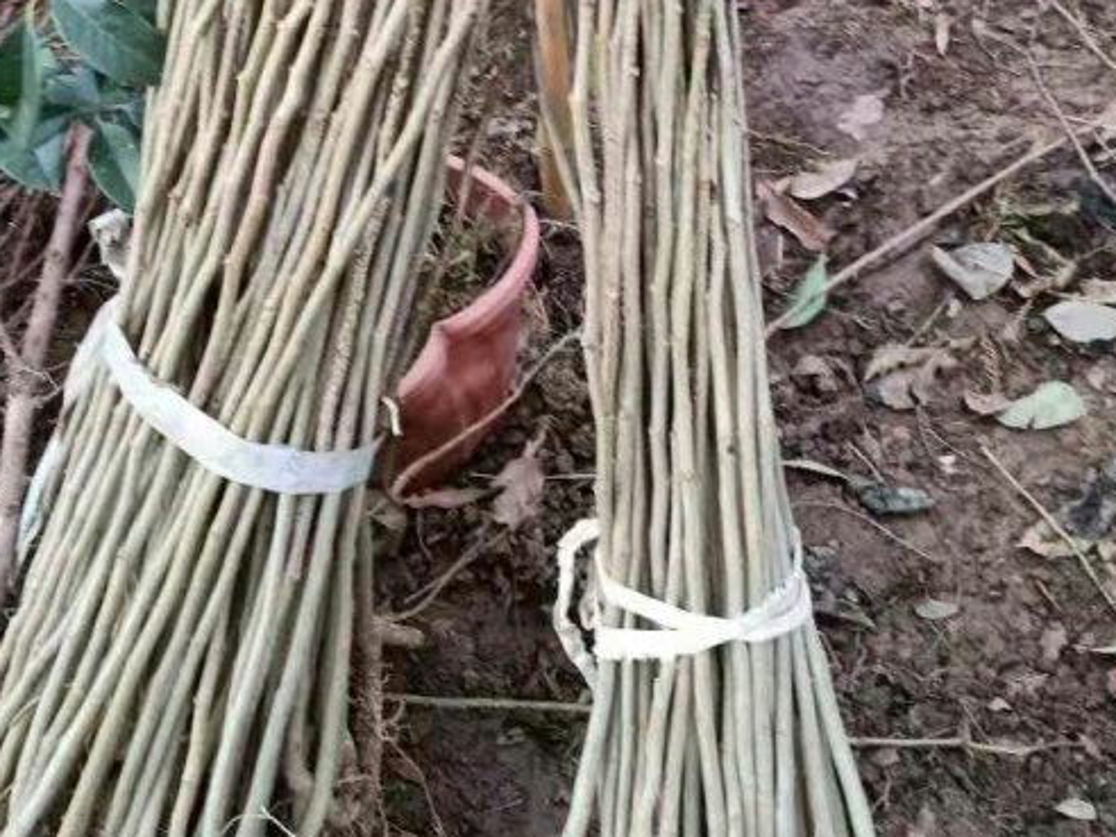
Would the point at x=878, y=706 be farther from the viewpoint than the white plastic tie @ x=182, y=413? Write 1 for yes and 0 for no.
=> 1
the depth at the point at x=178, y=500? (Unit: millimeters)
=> 955 millimeters.
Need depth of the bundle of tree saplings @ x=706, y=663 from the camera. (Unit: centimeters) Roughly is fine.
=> 93 centimeters.
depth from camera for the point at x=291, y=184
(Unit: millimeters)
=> 920 millimeters.
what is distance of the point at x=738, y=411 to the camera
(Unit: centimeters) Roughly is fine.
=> 93 centimeters.
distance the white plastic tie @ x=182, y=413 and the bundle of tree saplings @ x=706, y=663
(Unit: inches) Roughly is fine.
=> 9 inches.
